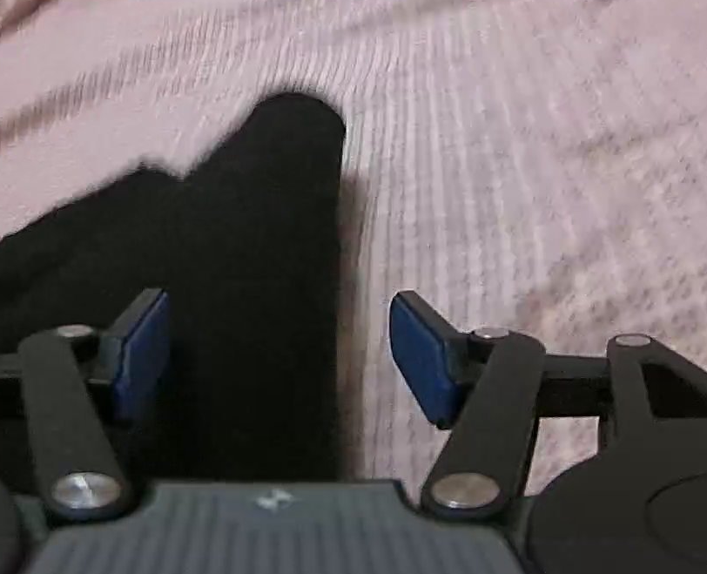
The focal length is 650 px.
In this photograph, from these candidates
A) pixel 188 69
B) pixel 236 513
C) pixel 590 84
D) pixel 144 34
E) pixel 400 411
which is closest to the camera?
pixel 236 513

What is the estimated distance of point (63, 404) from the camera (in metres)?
0.07

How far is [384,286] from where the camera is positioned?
0.798ft

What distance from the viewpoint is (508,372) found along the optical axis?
0.09 m

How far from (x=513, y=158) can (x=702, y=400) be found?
21.0cm

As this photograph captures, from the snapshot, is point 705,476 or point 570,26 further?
point 570,26

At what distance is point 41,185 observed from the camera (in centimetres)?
42.6

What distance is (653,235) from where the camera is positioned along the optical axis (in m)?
0.21

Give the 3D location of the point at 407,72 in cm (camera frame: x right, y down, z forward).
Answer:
(3.4, -12.7, 37.2)

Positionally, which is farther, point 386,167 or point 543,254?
point 386,167

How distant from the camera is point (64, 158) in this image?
17.74 inches

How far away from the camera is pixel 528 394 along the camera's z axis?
3.32 inches

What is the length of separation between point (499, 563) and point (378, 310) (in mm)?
182

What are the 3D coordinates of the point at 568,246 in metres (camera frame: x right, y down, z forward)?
(0.078, -0.012, 0.227)

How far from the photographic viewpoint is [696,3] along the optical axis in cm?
31.4

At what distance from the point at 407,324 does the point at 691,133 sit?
19.3 centimetres

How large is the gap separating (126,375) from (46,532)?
1.68 inches

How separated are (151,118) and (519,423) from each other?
0.43 m

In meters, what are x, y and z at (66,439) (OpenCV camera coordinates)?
(-0.032, 0.019, 0.068)

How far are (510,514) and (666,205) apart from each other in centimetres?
19.7

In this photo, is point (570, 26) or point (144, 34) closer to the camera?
point (570, 26)

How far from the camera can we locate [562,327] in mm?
203

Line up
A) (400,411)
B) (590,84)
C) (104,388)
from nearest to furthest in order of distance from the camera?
(104,388)
(400,411)
(590,84)
